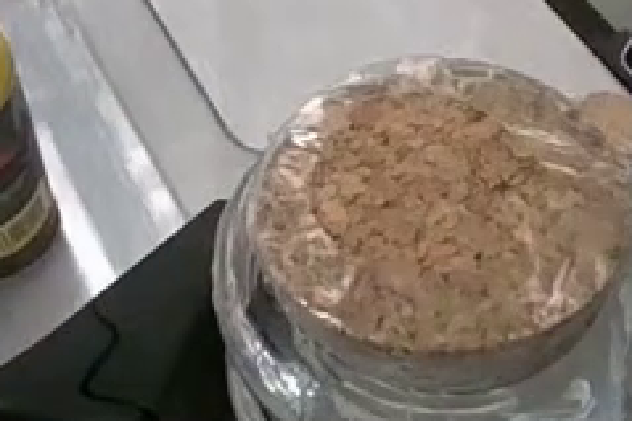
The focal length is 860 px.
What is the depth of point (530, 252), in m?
0.07
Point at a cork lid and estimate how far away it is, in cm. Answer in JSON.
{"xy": [448, 236], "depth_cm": 6.8}
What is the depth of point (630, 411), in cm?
6.9
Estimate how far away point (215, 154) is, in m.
0.38
